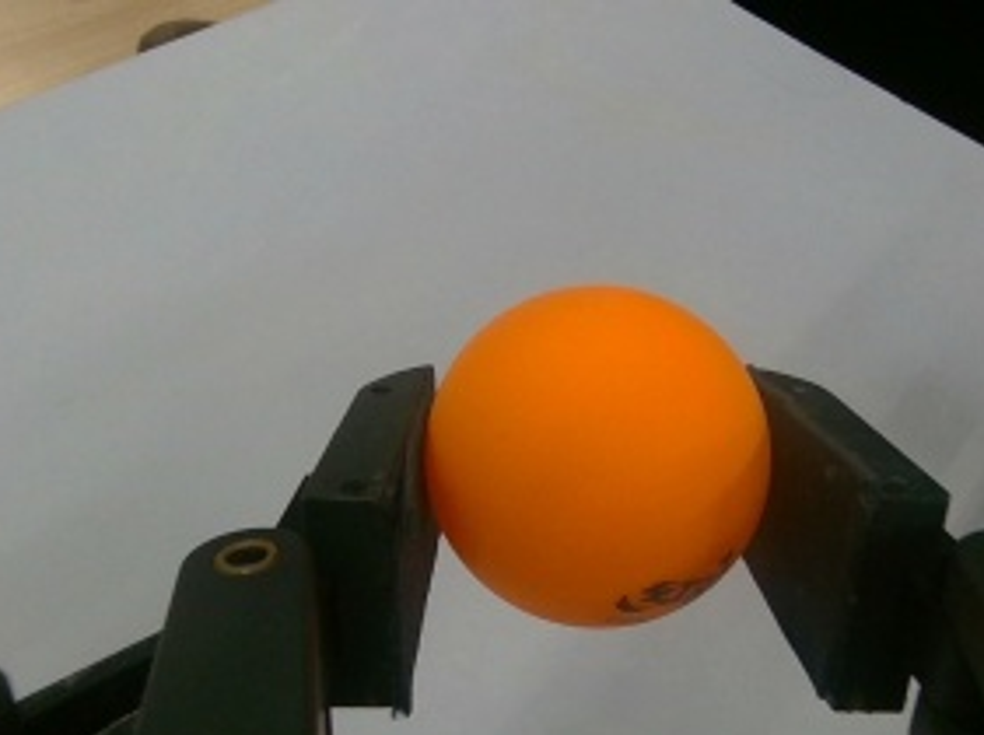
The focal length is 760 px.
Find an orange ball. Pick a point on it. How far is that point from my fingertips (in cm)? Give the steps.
Where the fingertips would meet: pixel (575, 433), depth: about 11.2 cm
Orange ball: pixel (597, 435), depth: about 7.9 cm
Ahead = object depth - fingertip depth = 7.9 - 11.2 = -3.3 cm
Right of the fingertips: about -0.1 cm
Down from the fingertips: about 0.0 cm
Distance = sqrt(ahead^2 + right^2 + down^2) = sqrt((-3.3)^2 + (-0.1)^2 + 0.0^2) = 3.3 cm
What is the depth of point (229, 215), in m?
0.284
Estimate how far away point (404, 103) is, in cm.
33.5
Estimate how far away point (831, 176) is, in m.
0.355
